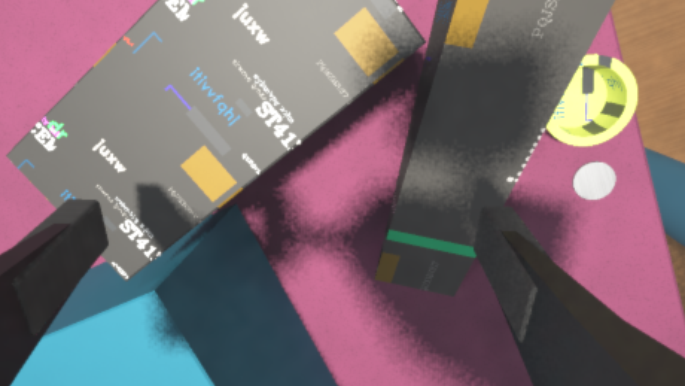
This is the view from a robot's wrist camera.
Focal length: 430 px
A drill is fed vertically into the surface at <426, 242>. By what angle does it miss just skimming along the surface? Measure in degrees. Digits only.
65
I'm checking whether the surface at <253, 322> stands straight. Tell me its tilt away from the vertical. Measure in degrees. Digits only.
0
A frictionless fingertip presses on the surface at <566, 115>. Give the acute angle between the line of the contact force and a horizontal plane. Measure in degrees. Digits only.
90
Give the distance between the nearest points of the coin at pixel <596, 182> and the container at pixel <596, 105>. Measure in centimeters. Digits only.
1.6
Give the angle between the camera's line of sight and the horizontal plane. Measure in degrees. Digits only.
70
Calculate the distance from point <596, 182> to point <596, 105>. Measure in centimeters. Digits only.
3.9
